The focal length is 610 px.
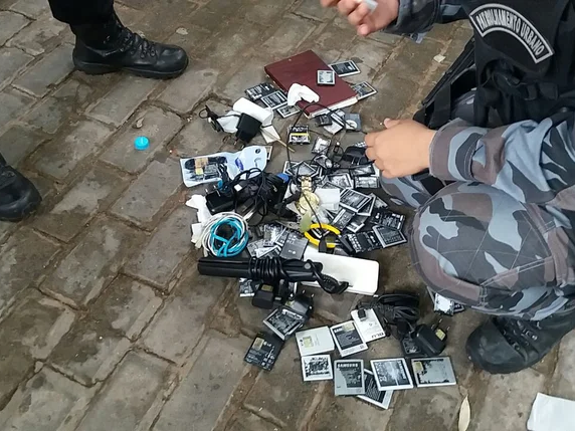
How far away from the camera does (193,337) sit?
1.64 metres

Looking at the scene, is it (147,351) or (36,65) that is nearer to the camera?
(147,351)

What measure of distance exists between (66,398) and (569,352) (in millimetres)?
1308

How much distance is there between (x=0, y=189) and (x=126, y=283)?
0.50m

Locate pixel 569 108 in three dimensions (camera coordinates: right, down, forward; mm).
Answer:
(556, -212, 1199)

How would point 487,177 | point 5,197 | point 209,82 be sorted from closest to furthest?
point 487,177 → point 5,197 → point 209,82

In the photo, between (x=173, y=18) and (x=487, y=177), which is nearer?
(x=487, y=177)

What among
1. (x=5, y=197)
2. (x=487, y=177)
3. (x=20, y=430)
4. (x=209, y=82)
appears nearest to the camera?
(x=487, y=177)

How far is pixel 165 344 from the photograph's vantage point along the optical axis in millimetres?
1622

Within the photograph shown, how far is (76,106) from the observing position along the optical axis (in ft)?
7.25

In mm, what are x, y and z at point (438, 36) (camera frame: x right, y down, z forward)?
(626, -740, 2514)

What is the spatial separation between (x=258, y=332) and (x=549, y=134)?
89 centimetres

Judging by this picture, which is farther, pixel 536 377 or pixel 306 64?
pixel 306 64

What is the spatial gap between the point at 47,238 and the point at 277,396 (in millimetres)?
857

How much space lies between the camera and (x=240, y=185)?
1.90 metres

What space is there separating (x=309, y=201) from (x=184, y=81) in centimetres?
78

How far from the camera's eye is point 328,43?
247 centimetres

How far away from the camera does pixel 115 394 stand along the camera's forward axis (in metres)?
1.53

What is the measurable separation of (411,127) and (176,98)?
1159 millimetres

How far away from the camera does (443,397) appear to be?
1.53m

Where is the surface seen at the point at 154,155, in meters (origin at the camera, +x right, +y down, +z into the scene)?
(-0.45, -0.20, 2.06)

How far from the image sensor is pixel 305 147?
2.08 metres

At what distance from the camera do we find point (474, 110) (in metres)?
1.42
